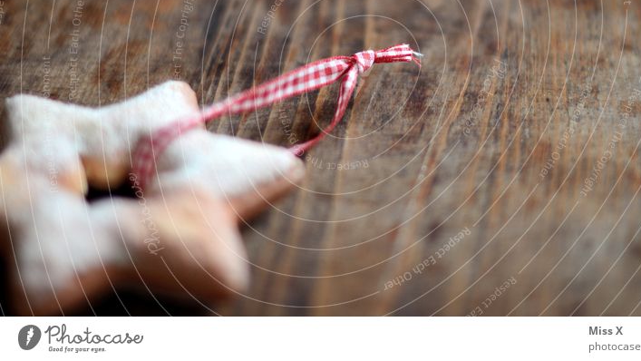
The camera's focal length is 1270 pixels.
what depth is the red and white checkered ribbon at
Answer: 32.0 cm
